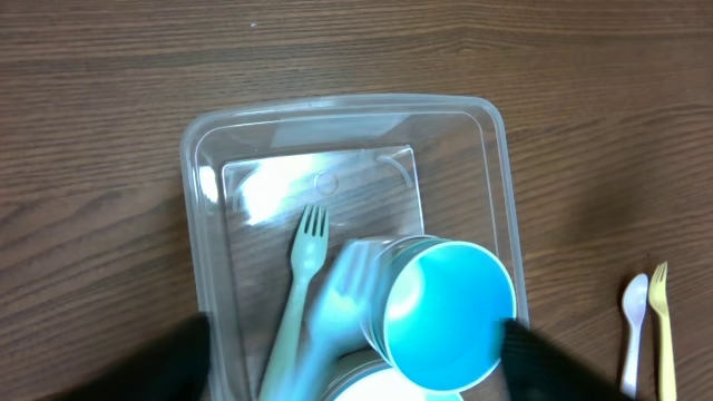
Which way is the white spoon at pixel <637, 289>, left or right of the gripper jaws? right
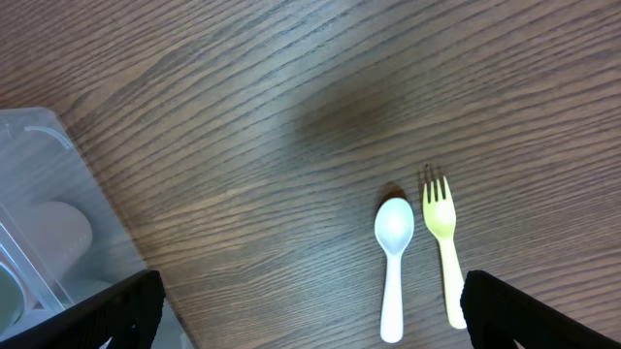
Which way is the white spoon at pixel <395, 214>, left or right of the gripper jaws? right
